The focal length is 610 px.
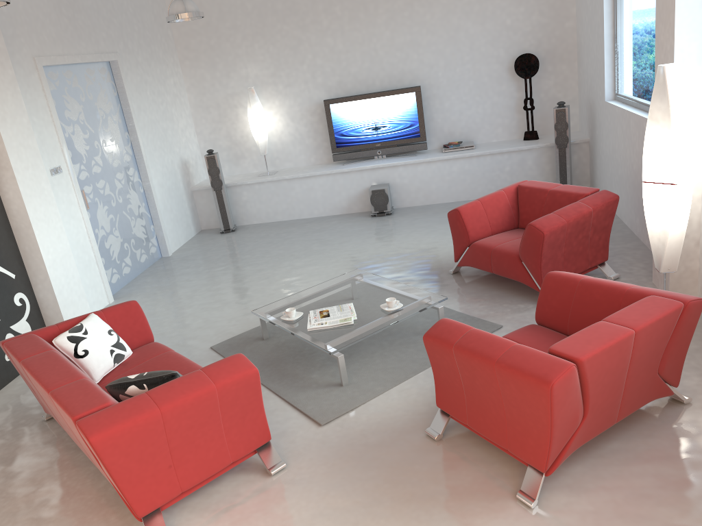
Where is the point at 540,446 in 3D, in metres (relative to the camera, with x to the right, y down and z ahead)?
(0.89, 0.86, 2.85)

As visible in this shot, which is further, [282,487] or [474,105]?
[474,105]

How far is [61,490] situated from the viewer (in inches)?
140

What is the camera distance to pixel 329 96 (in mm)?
8706

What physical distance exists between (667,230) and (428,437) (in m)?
2.10

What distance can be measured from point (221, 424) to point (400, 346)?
173 centimetres

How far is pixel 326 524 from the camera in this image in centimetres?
299

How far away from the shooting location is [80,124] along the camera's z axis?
256 inches

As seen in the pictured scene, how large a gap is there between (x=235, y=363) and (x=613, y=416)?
1.98 meters

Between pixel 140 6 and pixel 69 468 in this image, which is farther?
pixel 140 6

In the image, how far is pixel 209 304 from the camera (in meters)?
6.08

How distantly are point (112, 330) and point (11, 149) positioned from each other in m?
2.02

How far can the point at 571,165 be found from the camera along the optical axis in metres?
7.71

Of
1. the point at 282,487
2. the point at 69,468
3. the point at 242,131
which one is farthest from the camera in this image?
the point at 242,131

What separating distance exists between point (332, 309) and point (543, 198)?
7.35ft

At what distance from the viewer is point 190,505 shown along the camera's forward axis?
10.7 feet

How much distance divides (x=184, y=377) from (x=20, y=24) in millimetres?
4301

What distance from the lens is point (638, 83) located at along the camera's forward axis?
19.6 ft

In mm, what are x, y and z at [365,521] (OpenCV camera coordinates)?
(72, 1261, 2963)

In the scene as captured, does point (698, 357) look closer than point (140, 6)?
Yes

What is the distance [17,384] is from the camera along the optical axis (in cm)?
501

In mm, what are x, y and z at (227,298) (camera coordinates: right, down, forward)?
(-1244, 364, 6146)

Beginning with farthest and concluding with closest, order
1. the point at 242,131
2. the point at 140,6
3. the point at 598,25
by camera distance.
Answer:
the point at 242,131 > the point at 140,6 > the point at 598,25
